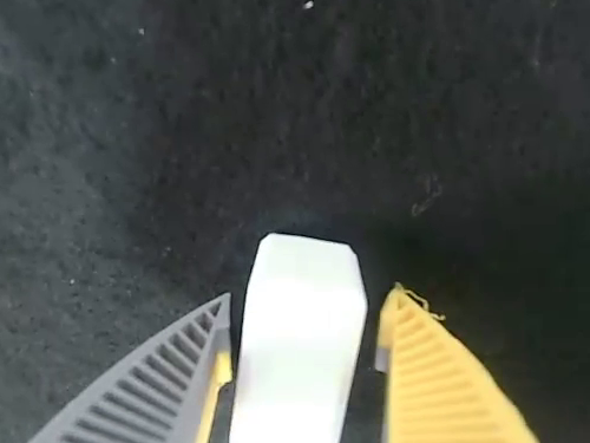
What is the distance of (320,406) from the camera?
108 millimetres

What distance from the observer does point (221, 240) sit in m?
0.120

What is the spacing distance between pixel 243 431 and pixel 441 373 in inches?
1.64

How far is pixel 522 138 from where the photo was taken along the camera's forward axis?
113 mm

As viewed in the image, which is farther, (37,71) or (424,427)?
(37,71)

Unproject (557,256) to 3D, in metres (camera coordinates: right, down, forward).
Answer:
(0.056, 0.008, 0.120)

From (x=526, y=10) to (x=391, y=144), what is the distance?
0.115ft

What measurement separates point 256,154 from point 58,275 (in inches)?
2.16

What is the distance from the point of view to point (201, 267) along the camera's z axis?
0.122 meters

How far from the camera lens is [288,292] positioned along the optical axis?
0.101 meters

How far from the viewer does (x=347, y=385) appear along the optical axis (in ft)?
0.354

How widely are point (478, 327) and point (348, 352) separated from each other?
37mm

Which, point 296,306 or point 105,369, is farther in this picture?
point 105,369

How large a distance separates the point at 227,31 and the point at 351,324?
6.3 cm

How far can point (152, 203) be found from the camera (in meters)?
0.118

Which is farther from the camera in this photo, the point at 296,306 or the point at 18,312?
the point at 18,312

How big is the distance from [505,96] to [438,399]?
6.0 cm

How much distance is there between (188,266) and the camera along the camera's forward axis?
4.78 inches

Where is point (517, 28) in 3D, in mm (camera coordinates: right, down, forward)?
(43, -37, 107)

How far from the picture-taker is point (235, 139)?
114mm

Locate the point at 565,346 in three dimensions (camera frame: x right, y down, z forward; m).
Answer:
(0.061, 0.028, 0.126)
